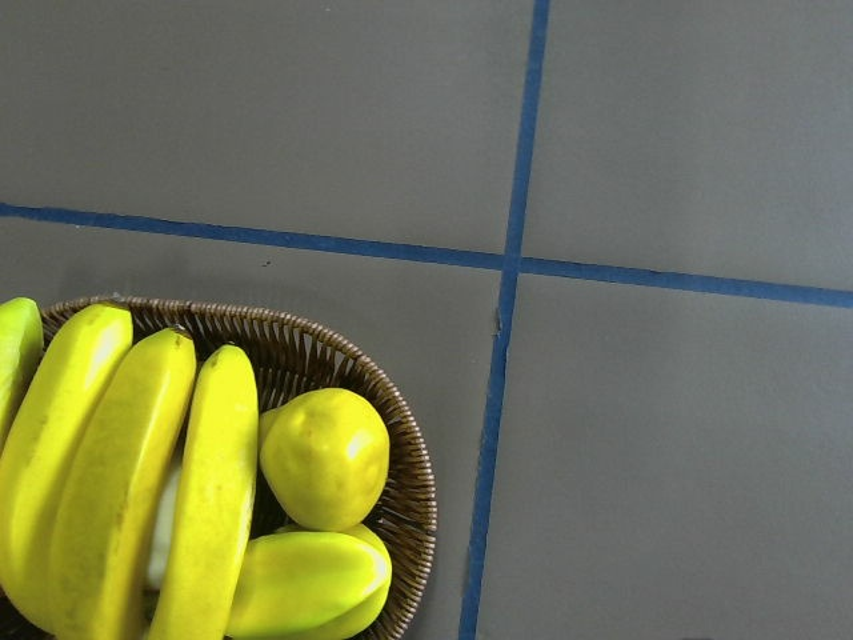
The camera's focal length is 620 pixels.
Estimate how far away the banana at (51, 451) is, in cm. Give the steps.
Actual size ~ 15.0 cm
Edges: (10, 599), (92, 306)
Size in the image = sqrt((92 - 10)**2 + (599 - 306)**2) = 304 px
Distance from the camera = focal length * actual size / size in the image = 620 * 15.0 / 304 = 30.6 cm
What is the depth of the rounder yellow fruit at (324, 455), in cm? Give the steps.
Actual size ~ 7.3 cm
Edges: (324, 388), (324, 530)
Size in the image = 530 - 388 = 142 px
Distance from the camera = focal length * actual size / size in the image = 620 * 7.3 / 142 = 31.9 cm
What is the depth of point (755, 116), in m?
0.38
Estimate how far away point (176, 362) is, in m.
0.32
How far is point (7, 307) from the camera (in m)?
0.35
